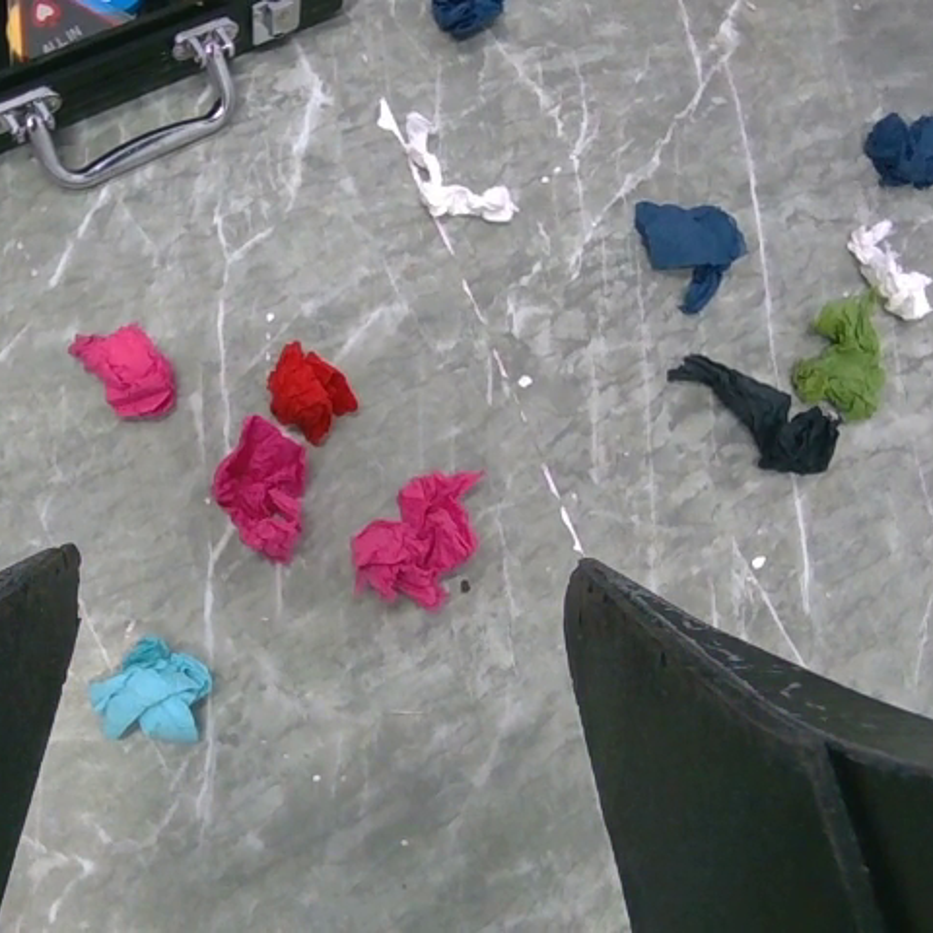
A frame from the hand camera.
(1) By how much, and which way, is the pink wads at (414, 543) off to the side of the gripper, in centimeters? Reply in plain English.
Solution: The left-right offset of the pink wads at (414, 543) with respect to the end effector is 3.1 centimeters to the right.
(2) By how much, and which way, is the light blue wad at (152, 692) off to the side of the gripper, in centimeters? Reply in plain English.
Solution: The left-right offset of the light blue wad at (152, 692) with respect to the end effector is 7.2 centimeters to the left.
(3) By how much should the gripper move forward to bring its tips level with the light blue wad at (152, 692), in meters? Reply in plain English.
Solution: Along where the gripper points, the separation between its tips and the light blue wad at (152, 692) is 0.057 meters.
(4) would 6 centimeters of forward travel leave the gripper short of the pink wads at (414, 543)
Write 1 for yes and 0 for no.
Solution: 1
